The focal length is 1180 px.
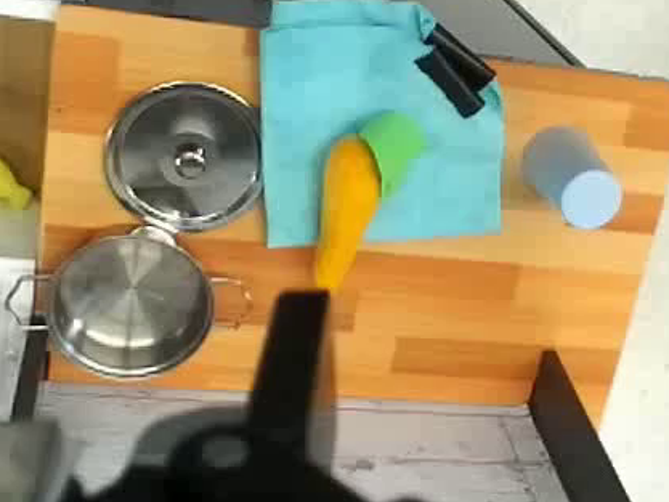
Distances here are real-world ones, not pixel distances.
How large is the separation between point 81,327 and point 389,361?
7.83 inches

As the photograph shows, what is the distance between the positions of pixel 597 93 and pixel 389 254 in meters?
0.17

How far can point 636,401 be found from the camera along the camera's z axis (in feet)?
5.07

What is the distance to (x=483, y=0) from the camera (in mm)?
848

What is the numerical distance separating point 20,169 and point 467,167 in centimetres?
30.8

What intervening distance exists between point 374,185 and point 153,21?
157 mm

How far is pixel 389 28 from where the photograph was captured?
0.67m

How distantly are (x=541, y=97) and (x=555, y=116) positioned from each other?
0.02 m

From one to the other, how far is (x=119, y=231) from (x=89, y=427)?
121 millimetres

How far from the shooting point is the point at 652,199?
74.8 cm

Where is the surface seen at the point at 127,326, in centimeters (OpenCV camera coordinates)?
(-12.4, 4.5, 73.8)

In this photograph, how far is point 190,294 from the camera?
73.6cm

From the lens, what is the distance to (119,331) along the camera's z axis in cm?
73.9

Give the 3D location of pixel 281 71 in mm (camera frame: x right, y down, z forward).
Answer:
(-30, -104, 679)

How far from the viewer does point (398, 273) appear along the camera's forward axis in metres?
0.76

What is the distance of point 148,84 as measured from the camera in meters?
0.70

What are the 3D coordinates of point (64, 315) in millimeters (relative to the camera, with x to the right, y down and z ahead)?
(-160, 38, 733)

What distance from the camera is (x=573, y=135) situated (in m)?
0.70
